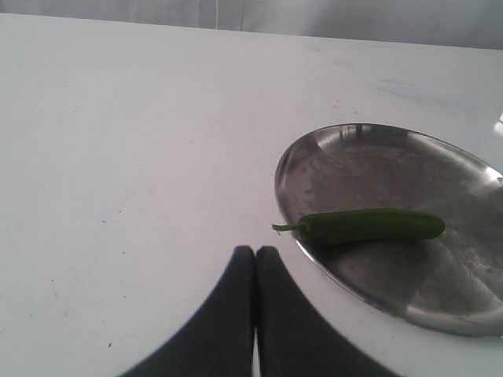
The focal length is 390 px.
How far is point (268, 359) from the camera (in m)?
0.065
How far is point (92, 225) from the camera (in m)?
0.285
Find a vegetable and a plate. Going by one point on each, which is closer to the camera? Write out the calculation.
Vegetable: at (369, 225), depth: about 30.2 cm
Plate: at (369, 158), depth: about 41.6 cm
Compare the depths: 30.2 < 41.6
Answer: vegetable
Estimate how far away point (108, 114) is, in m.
0.411
